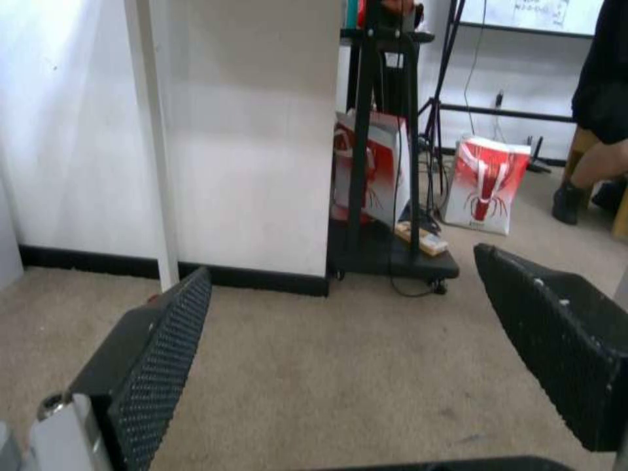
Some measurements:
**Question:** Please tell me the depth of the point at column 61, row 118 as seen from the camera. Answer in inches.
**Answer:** 32.4 in

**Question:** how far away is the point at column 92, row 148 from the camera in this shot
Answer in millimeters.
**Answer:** 846 mm

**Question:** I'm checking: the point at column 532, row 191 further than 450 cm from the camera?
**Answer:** no

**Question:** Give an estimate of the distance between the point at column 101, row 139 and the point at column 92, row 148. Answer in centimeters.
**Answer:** 3.5 cm

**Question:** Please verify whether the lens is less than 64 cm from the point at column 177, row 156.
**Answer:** no

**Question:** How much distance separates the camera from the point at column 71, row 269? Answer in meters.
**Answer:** 0.955 m

